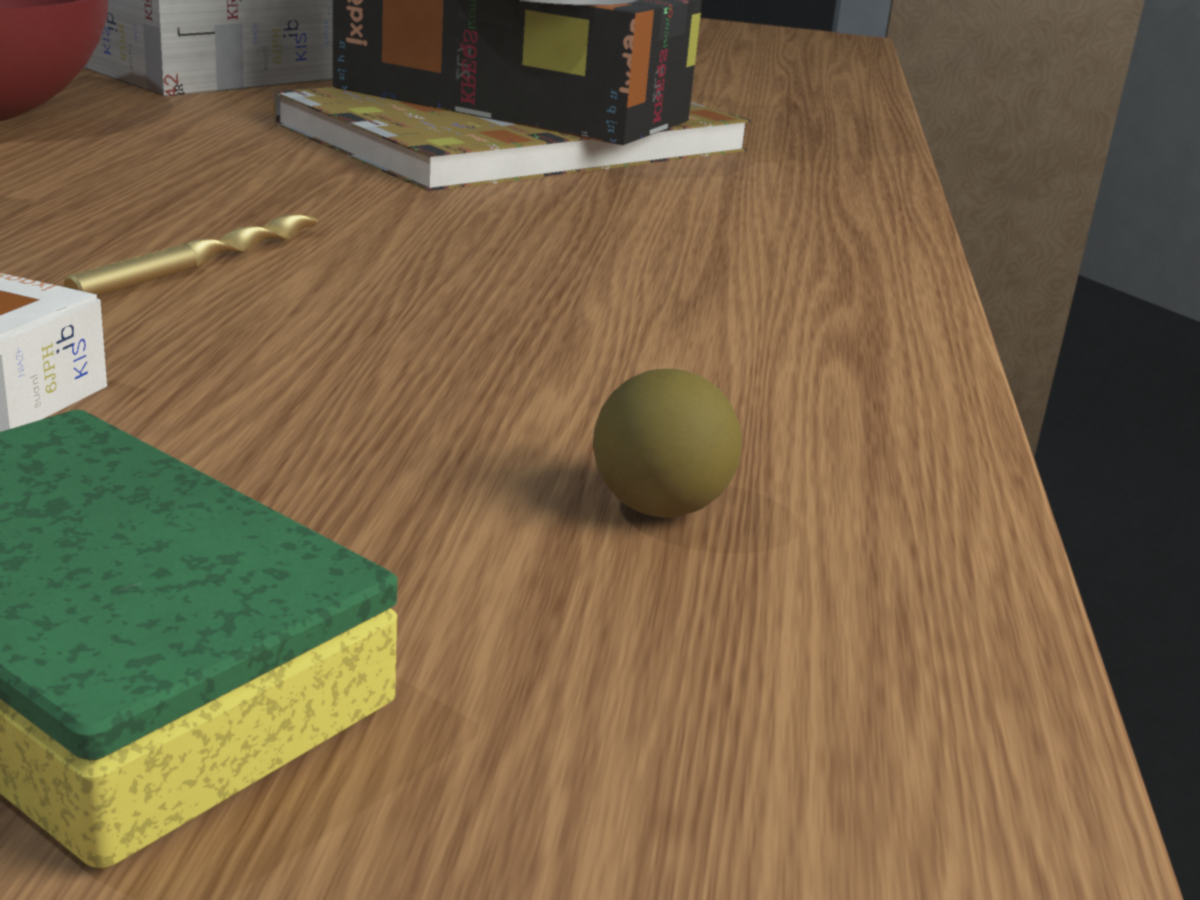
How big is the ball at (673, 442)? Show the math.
Actual span ≈ 3.1 cm
Opposite edges: (593, 442), (741, 442)
Span in the image = 741 − 593 = 148 px
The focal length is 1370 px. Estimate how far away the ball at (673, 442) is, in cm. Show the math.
Depth = focal length × actual span / span in the image = 1370 × 3.1 / 148 = 28.7 cm
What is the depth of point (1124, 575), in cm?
216.8
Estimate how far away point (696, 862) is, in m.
0.203
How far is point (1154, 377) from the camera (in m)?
2.990
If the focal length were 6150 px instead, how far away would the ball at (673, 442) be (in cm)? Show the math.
Depth = focal length × actual span / span in the image = 6150 × 3.1 / 148 = 128.8 cm
